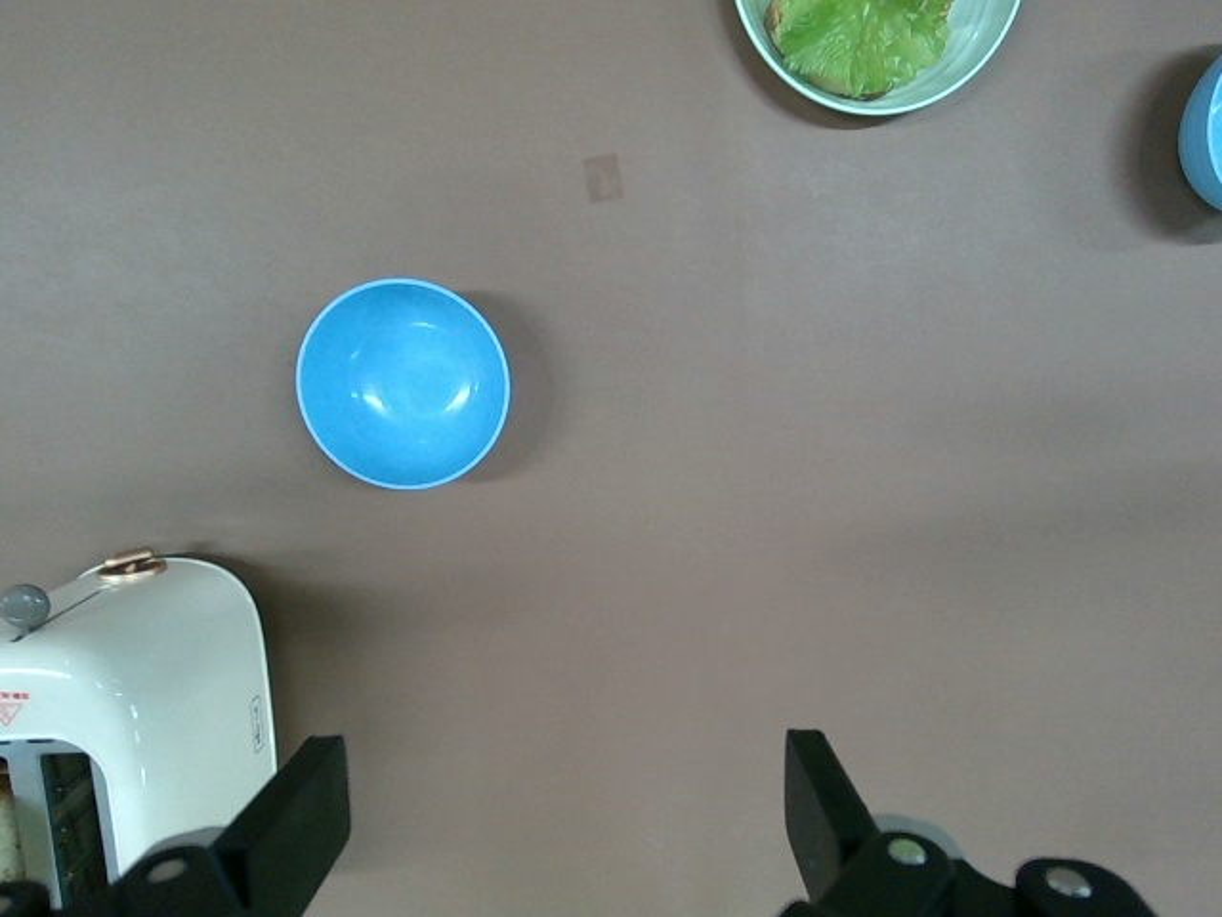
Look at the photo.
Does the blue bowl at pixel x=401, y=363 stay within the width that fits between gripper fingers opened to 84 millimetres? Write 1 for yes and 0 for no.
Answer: 0
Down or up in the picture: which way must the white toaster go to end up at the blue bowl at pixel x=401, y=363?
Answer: up
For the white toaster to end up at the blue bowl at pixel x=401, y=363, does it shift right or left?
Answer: right
